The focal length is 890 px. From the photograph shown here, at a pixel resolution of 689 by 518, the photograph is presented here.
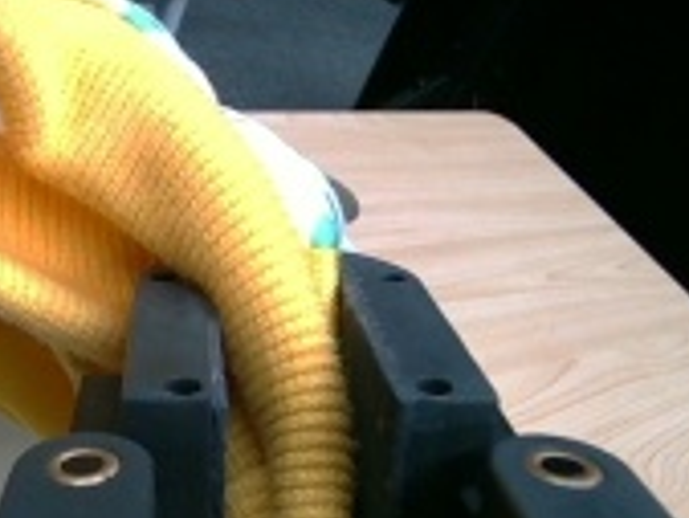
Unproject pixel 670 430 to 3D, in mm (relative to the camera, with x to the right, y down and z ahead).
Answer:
(178, 96, 531)

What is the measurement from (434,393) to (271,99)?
75.82 inches

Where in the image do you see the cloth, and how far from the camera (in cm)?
(59, 132), 9.4 cm

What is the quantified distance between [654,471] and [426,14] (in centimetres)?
118.4

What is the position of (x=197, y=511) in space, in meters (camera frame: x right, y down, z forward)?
(-0.013, 0.022, 0.076)

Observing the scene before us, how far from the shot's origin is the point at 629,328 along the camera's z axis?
1.947 feet

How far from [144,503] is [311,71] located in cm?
214.2

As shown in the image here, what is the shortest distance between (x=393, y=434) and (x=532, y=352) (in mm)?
461

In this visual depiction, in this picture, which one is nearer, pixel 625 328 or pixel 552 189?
pixel 625 328

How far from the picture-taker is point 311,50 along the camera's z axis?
2245 millimetres

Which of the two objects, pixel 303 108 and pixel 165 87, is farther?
pixel 303 108

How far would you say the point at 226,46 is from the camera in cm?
205.9

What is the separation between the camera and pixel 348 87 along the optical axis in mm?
2171

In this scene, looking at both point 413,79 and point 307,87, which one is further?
point 307,87

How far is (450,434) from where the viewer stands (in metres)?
0.079

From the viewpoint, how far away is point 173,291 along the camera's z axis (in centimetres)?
9.5

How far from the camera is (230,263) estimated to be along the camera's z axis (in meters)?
0.093

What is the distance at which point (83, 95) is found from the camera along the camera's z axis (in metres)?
0.095
